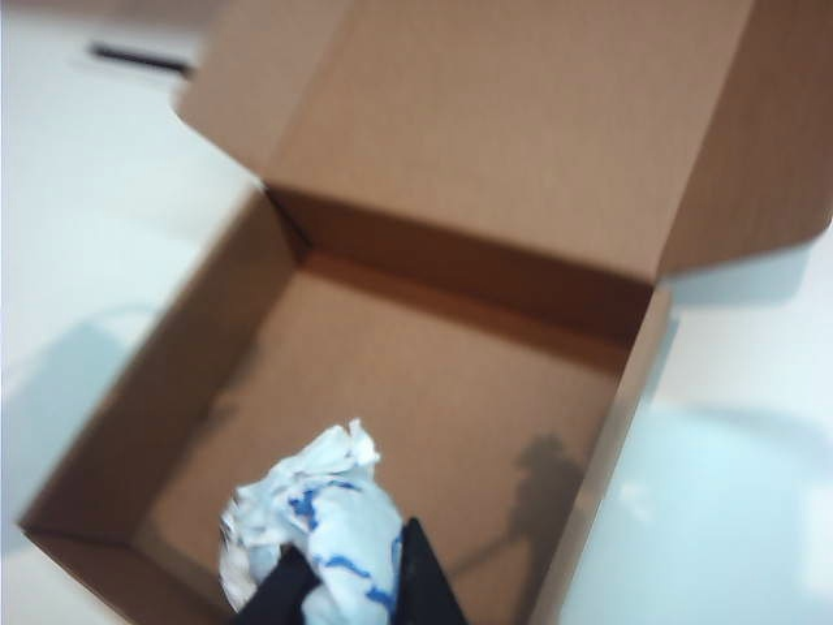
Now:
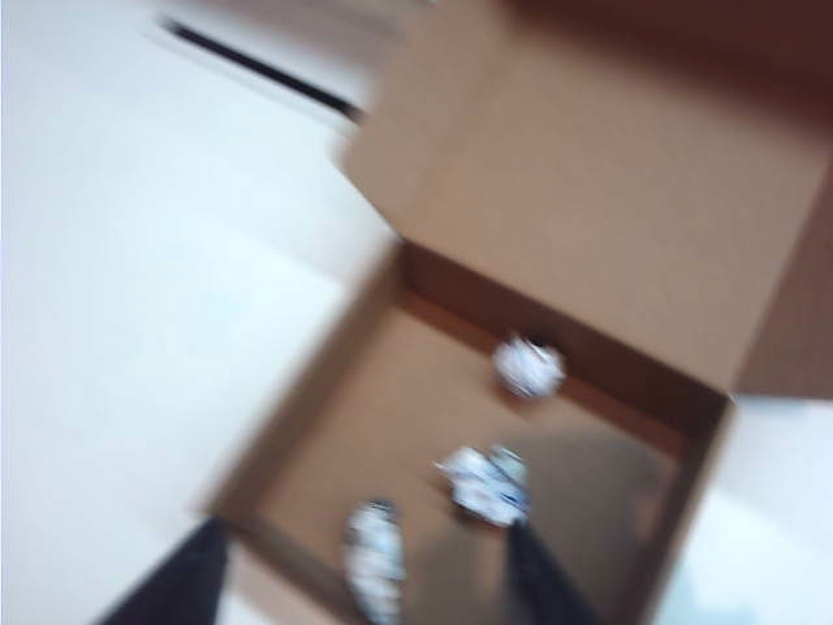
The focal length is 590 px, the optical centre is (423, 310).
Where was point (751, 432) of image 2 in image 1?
[726, 340]
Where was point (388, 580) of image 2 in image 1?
hidden
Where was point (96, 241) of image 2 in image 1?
[18, 269]
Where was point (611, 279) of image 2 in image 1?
[500, 179]
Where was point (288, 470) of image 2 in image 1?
[196, 472]
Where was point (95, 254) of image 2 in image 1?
[17, 282]
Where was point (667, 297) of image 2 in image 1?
[567, 185]
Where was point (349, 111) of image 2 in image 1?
hidden
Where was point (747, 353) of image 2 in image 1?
[672, 229]
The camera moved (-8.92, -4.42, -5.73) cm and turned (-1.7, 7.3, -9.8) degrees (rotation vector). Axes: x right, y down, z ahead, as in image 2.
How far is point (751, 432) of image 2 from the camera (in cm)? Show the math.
Same point in image 1: (726, 340)
Lens distortion: small
With the camera's turn undone = (726, 340) rotated by (1.7, -7.3, 9.8) degrees = (629, 363)
Disparity in x = 629 - 751 = -122 px
Pixels from centre = 629 - 423 = 206 px
Depth = (focal length * move right - pixels from centre * move ahead) / disparity = (590 * (-8.92) - 206 * (-5.73)) / (-122) = (-5262.8 - (-1180.38)) / (-122) = -4082.42 / (-122) = 33.5 cm
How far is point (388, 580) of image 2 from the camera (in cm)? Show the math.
Same point in image 1: hidden, so can't triangulate
Depth: about 30.0 cm
